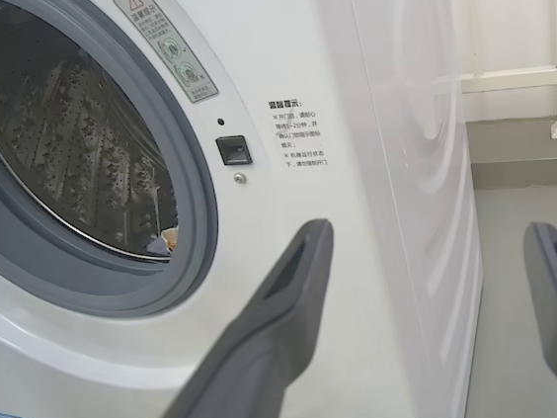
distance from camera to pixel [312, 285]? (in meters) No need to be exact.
0.09 meters
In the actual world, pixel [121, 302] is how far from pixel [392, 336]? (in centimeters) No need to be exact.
26 centimeters
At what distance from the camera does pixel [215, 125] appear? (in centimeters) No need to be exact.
35 centimeters
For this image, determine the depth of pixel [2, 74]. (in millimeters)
582 millimeters
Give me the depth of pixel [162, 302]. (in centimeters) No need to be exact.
48 centimeters
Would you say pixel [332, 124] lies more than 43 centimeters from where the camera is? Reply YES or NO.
NO
